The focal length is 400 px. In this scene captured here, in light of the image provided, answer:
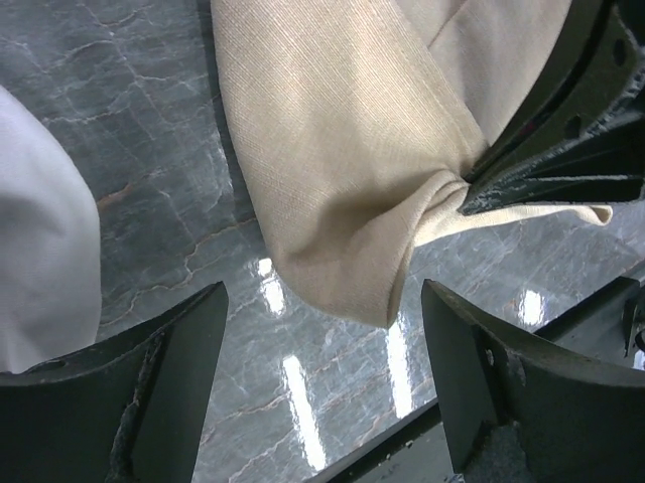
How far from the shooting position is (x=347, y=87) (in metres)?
0.163

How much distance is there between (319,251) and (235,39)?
85mm

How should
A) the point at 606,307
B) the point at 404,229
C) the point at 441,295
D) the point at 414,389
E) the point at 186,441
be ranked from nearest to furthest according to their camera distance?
the point at 186,441 < the point at 441,295 < the point at 404,229 < the point at 414,389 < the point at 606,307

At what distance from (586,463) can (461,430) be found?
0.050 metres

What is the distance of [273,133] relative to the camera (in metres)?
0.155

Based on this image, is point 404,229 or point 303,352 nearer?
point 404,229

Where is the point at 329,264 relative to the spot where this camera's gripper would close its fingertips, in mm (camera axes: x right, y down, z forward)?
(2, -10, 14)

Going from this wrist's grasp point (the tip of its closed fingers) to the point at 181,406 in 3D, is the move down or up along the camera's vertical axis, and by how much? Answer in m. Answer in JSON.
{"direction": "down", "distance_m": 0.024}

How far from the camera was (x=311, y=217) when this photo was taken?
0.544ft

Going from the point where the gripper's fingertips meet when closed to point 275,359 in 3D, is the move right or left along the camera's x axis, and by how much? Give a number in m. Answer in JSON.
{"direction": "left", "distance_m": 0.024}

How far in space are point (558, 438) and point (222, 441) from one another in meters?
0.166

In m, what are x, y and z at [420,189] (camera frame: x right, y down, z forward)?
(0.042, -0.025, 0.181)

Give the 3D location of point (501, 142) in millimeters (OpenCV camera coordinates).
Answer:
(79, -46, 180)

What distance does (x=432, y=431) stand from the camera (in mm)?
274

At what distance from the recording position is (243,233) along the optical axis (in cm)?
16.7

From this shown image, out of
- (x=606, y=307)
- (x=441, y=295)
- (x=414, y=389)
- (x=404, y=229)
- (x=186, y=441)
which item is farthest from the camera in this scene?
(x=606, y=307)

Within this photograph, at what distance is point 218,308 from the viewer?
13.7 cm

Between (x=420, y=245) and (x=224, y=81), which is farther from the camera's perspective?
(x=420, y=245)

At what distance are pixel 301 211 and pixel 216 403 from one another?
0.319ft

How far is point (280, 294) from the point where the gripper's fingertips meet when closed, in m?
0.040

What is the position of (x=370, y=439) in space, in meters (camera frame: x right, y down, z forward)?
(0.026, 0.122, 0.243)

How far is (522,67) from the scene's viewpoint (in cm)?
22.3

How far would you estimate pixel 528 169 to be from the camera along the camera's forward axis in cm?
17.4

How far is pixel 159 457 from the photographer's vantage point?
0.296 ft

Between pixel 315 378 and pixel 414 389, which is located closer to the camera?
pixel 315 378

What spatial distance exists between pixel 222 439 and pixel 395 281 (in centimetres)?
11.8

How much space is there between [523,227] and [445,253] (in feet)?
0.242
